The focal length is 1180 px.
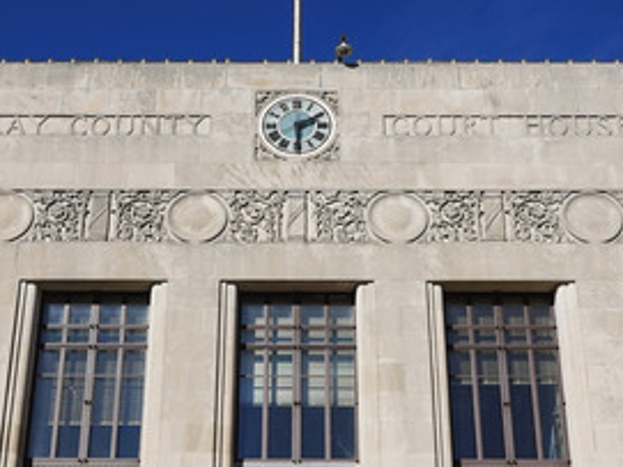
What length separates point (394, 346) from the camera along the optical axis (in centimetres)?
2259

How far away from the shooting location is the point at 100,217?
23.9 meters

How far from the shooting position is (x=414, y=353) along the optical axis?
2253 centimetres

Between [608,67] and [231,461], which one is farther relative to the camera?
[608,67]

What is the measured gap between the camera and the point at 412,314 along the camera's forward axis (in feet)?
75.3

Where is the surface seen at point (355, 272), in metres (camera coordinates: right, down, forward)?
(0.86, 0.78, 23.37)

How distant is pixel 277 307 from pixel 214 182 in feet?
9.40

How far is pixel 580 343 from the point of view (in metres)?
22.7

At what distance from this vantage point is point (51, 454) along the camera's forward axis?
21.9m

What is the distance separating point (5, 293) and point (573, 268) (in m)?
11.2

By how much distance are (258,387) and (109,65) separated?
25.9 ft

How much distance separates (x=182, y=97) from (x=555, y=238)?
27.3 ft

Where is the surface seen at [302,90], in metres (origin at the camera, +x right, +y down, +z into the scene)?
(-0.20, -3.03, 25.42)

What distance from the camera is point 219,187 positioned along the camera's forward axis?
2420 centimetres

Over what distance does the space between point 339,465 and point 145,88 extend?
9.17 m

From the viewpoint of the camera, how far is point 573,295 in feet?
76.3

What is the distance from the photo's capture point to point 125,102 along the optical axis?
25174mm

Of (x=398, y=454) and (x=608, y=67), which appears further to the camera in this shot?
(x=608, y=67)

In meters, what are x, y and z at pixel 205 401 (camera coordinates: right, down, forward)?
(-1.99, 3.15, 21.90)

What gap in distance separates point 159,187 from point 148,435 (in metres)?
5.31
